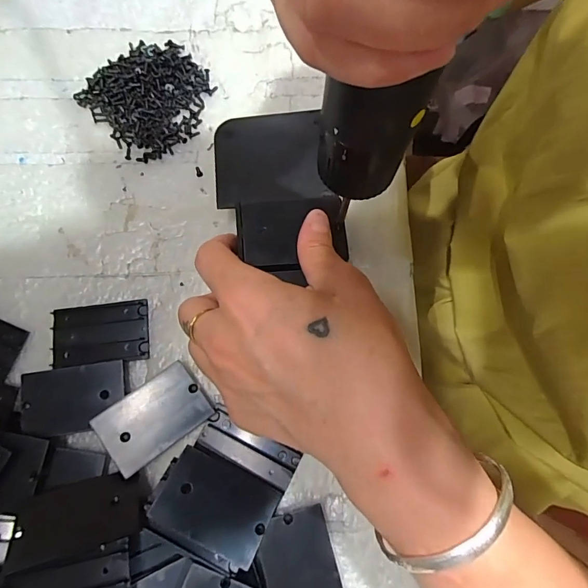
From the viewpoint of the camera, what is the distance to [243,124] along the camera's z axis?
23.7 cm

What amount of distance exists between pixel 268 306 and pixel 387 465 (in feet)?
0.23

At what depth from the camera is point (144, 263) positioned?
24.2 cm

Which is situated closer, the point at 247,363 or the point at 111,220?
the point at 247,363

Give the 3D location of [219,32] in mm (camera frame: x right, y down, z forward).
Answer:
(-53, -187, 279)

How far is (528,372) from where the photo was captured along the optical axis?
9.28 inches

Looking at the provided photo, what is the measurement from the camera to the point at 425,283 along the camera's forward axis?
32.8 cm

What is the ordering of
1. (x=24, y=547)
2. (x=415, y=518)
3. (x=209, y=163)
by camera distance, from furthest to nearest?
1. (x=209, y=163)
2. (x=24, y=547)
3. (x=415, y=518)

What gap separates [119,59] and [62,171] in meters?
0.09

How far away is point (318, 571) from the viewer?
194 mm

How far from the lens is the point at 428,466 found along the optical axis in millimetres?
128

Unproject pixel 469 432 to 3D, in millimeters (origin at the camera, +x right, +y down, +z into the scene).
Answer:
(139, 109, 308)

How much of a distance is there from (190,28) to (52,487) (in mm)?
305

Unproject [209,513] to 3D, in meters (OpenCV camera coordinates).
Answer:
(-0.042, 0.109, 0.194)

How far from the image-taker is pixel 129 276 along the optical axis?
0.787 ft

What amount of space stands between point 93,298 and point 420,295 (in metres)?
0.25

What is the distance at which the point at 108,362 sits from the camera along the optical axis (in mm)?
222

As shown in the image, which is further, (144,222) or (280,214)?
(144,222)

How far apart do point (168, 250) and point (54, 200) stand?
8.3 centimetres

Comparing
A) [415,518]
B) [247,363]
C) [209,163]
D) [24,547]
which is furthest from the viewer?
[209,163]

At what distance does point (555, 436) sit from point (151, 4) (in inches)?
15.09

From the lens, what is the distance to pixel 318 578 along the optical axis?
19.3cm

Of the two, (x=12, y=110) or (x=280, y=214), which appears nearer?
(x=280, y=214)
